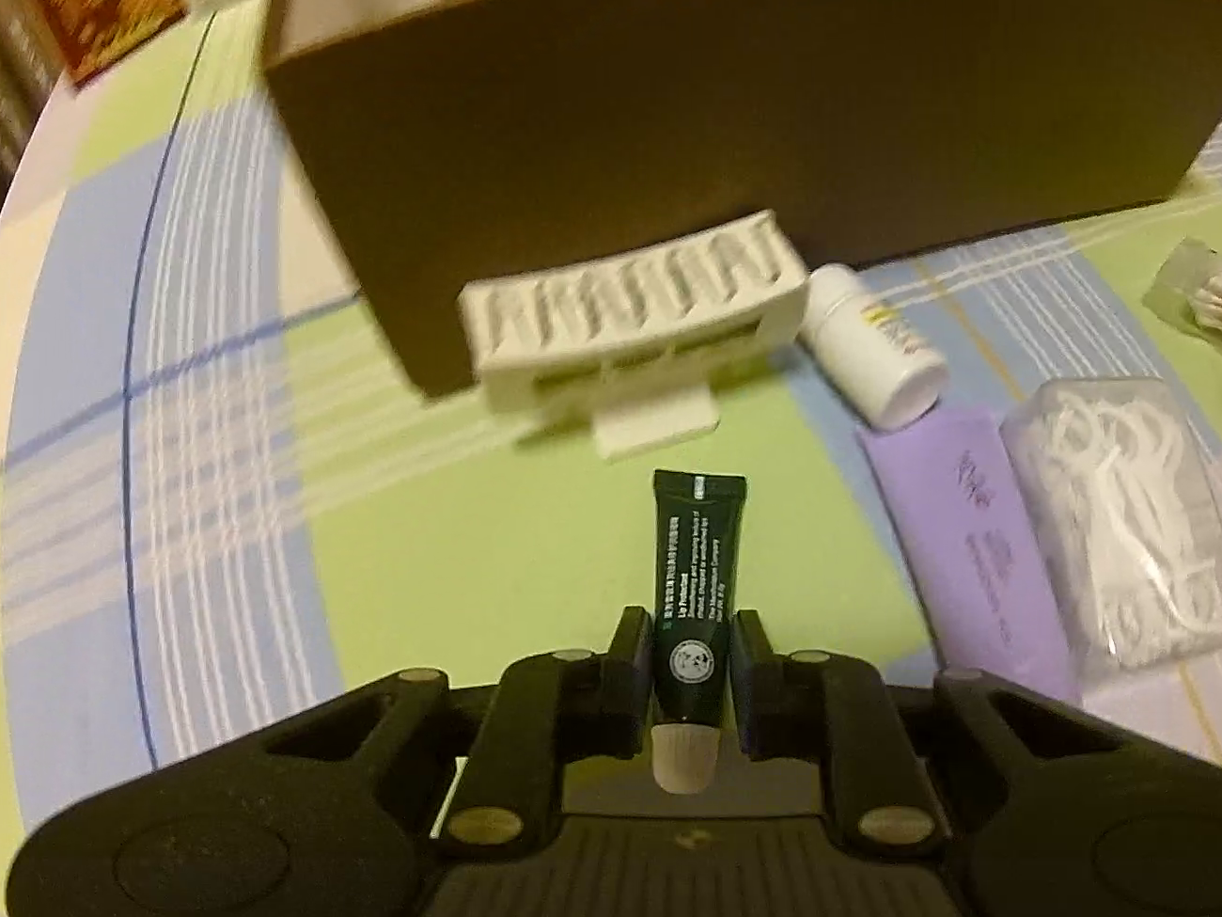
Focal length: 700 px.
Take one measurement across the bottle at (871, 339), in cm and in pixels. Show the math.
True size ≈ 2.7 cm
Edge pixels: (831, 380), (898, 313)
Size in pixels = √((898 - 831)² + (380 - 313)²) = 95 px
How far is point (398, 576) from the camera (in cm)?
17.5
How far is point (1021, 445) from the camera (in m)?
0.178
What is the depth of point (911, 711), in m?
0.090
